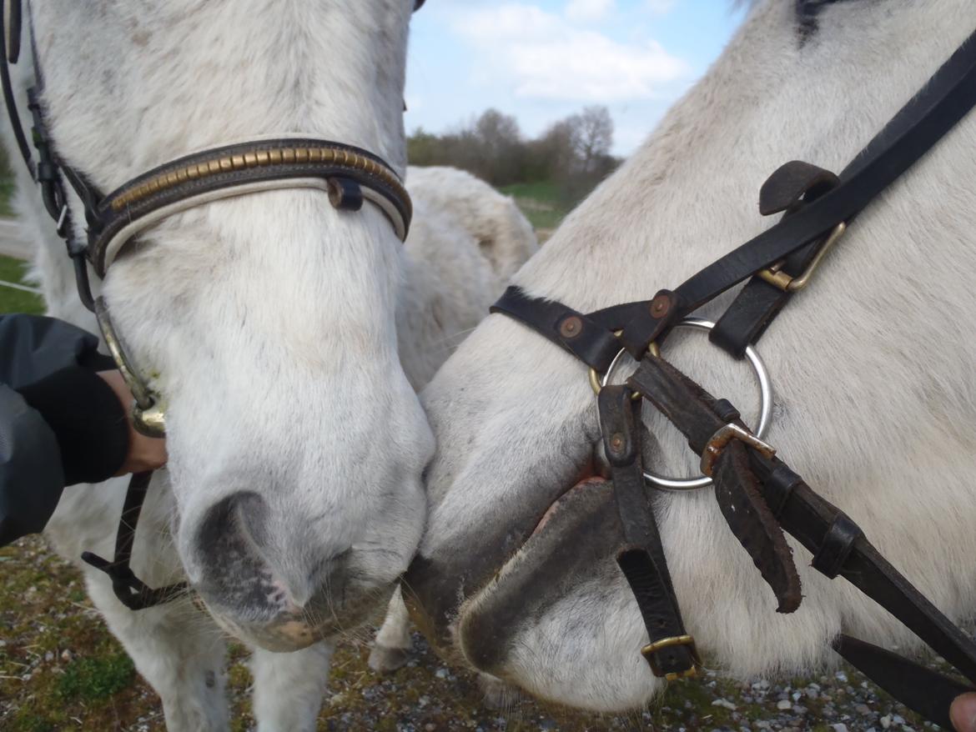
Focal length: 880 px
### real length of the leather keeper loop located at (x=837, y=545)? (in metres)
0.025 metres

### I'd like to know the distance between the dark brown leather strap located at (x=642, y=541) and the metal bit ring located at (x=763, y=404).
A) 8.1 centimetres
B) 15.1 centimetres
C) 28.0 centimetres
A

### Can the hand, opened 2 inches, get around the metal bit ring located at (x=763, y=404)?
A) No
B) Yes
A

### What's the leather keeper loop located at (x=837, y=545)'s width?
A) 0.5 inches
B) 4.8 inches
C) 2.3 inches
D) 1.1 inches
A

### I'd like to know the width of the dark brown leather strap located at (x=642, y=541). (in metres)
0.020 metres

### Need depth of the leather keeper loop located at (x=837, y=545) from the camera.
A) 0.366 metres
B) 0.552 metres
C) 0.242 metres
A

